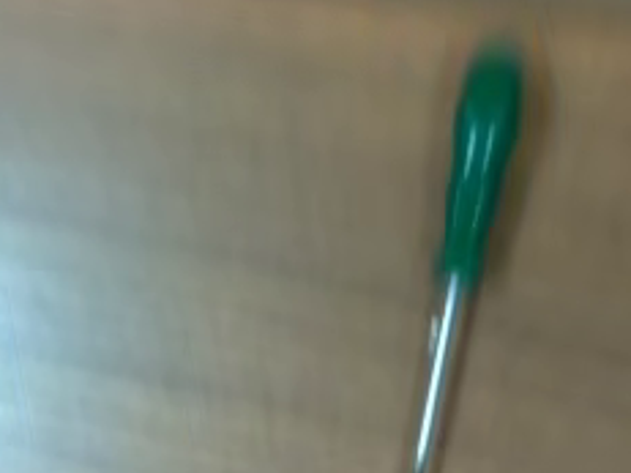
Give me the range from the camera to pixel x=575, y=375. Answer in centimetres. about 25.0 cm
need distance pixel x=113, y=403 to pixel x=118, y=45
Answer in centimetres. about 11.9 cm
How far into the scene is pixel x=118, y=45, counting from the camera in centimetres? about 30.1 cm
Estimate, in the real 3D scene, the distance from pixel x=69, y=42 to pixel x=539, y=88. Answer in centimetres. about 15.8 cm
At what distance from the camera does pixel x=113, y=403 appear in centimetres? about 27.3 cm
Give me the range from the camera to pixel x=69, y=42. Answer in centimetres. about 30.6 cm
